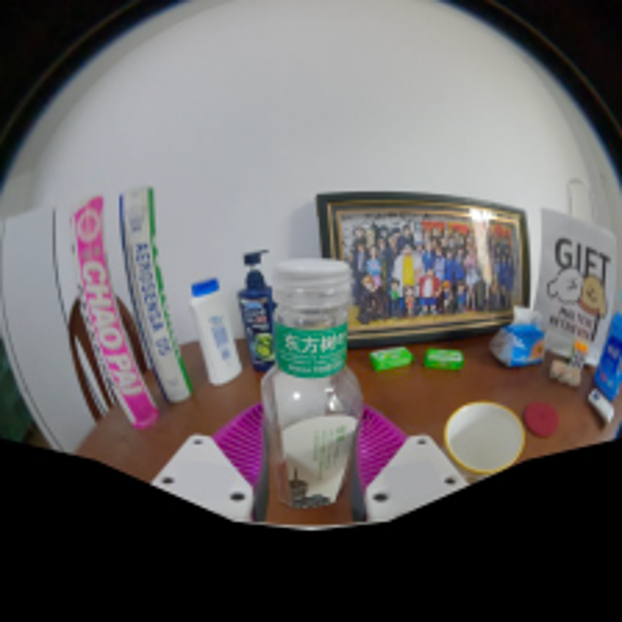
**Question:** Work out how far the spot at pixel <420, 287> is from the camera's viewpoint. I need it in mm.
**Answer:** ~508 mm.

**Question:** Distance between the spot at pixel <215, 187> and the spot at pixel <162, 131> please
I need it in mm.
**Answer:** ~309 mm.

**Question:** Check whether the distance from the camera to the spot at pixel <162, 131> is below 950 mm. Return a boolean.
**Answer:** True

